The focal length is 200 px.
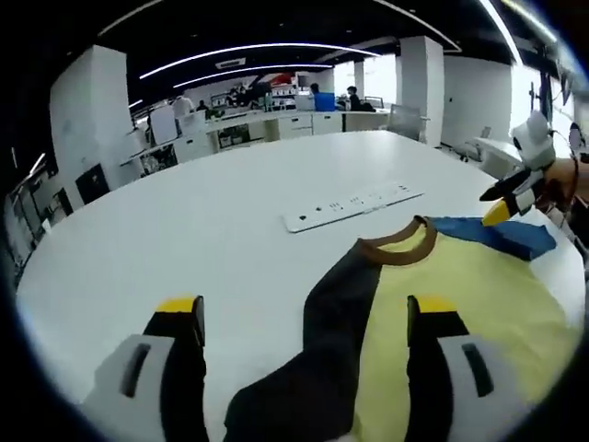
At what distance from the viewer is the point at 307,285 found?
0.21 metres

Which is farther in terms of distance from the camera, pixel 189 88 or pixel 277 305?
pixel 189 88

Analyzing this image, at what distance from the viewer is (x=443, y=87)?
2.75 metres

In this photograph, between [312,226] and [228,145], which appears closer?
[312,226]

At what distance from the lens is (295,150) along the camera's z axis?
64.5 centimetres

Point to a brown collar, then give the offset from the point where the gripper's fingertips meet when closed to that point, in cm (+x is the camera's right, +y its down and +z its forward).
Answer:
(396, 250), offset (12.4, -0.6, 10.8)

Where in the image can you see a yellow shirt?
(460, 304)

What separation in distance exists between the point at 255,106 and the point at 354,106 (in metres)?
3.44

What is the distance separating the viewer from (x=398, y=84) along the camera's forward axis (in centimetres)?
380.4

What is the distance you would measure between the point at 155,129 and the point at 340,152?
1.83 metres

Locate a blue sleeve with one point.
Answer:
[502, 235]

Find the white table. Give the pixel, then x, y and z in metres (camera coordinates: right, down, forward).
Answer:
[184, 239], at (-0.201, 0.038, 0.283)

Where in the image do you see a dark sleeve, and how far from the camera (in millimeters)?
(322,350), 131 millimeters

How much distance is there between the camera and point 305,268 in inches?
8.97

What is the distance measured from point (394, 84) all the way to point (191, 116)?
5100 mm

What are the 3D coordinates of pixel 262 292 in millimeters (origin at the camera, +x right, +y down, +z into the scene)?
(-45, 83, 201)

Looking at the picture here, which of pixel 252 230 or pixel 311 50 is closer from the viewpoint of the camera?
pixel 252 230

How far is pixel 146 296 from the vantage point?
0.599 feet

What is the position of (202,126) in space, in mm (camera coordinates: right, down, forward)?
(-1020, -915, 1623)

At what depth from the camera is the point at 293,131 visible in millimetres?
1997

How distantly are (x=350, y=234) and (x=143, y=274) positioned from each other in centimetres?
32.7

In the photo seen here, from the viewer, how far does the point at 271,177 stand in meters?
0.46
